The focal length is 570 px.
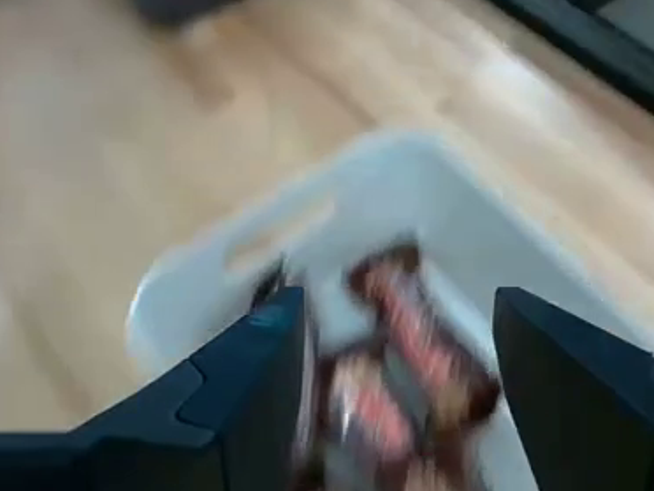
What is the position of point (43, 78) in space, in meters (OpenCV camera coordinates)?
(-0.182, -0.108, 0.372)

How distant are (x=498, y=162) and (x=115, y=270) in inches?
8.53

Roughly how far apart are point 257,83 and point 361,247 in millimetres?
146

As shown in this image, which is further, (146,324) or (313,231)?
(313,231)

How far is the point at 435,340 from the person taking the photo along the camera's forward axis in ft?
0.784

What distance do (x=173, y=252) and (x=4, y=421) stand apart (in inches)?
4.12

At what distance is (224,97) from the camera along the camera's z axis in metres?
0.357

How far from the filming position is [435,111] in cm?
34.5

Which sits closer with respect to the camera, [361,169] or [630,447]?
[630,447]

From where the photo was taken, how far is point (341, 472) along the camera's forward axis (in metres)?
0.218

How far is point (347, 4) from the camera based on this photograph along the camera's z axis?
15.75 inches

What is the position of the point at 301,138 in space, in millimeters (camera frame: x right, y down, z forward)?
(-15, -64, 338)

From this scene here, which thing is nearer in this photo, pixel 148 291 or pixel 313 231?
pixel 148 291

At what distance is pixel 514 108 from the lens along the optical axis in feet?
1.131

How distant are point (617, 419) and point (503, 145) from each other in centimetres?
28.5

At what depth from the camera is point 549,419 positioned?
3.30 inches

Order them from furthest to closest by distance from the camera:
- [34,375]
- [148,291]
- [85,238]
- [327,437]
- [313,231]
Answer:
[85,238], [34,375], [313,231], [327,437], [148,291]

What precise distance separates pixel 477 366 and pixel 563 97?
203mm

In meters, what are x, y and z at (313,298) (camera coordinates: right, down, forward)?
(-0.006, 0.025, 0.276)

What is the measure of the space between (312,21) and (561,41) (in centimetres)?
16.8

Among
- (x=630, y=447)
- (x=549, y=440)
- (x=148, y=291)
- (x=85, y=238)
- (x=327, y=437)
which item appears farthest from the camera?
(x=85, y=238)

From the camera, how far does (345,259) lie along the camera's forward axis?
281 mm

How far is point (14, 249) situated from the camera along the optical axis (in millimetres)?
308
